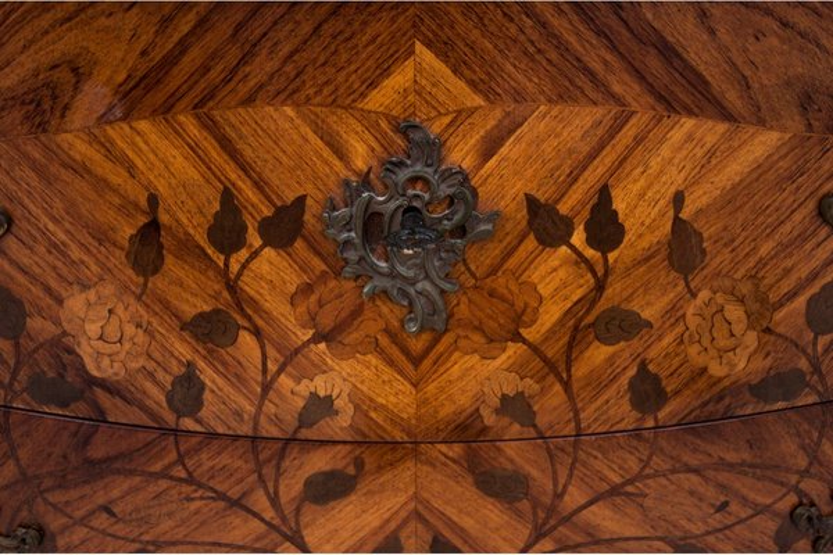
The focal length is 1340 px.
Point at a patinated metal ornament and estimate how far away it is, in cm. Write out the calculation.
Position in the image: (410, 229)
Opposite edges: (407, 329), (418, 124)
Size in pixels = √((418 - 407)² + (329 - 124)²) = 205 px
Physical size ≈ 10.0 cm
Distance from the camera = focal length · physical size / size in pixels = 1340 · 10.0 / 205 = 65.4 cm
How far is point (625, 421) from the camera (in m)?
0.71
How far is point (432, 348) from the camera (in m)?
0.69
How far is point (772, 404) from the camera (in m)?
0.71
